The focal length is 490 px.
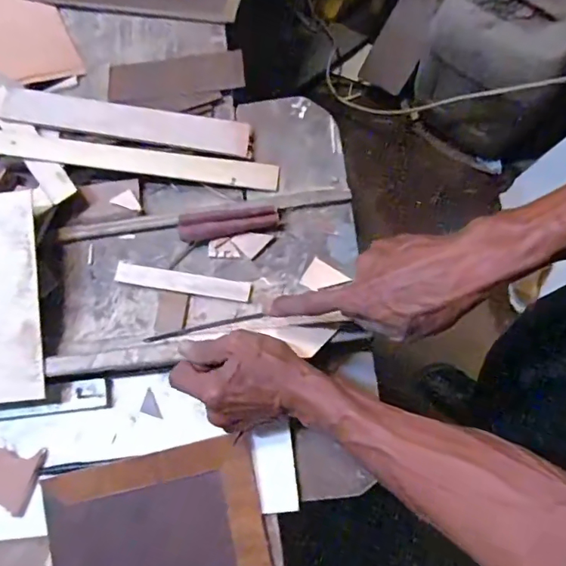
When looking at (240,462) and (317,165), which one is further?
(317,165)

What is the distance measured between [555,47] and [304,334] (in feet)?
3.007

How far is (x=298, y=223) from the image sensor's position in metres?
0.496

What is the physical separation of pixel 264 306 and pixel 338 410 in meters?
0.142

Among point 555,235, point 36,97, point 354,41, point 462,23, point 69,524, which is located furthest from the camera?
point 354,41

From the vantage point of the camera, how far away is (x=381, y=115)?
1272 mm

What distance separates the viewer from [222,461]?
1.471 ft

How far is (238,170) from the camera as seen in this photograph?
523mm

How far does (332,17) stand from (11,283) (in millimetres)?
1149

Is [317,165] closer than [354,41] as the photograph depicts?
Yes

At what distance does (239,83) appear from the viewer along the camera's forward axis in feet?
1.836

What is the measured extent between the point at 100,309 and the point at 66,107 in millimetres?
224

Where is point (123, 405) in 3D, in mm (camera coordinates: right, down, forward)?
(-156, 120, 471)

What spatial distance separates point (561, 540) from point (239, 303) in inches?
12.35

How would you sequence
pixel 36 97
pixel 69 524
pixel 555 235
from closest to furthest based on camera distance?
pixel 555 235 → pixel 69 524 → pixel 36 97

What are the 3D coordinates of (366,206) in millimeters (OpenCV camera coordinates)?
(241, -218, 1414)

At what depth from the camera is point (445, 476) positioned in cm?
30.5

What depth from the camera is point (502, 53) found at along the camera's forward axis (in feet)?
3.324

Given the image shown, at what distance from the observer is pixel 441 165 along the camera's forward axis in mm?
1300

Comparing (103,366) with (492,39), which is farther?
(492,39)

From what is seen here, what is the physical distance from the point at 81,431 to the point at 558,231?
43.5cm

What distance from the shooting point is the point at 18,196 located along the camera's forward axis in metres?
0.470

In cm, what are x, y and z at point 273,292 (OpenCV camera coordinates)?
(-0.9, 0.9, 47.6)
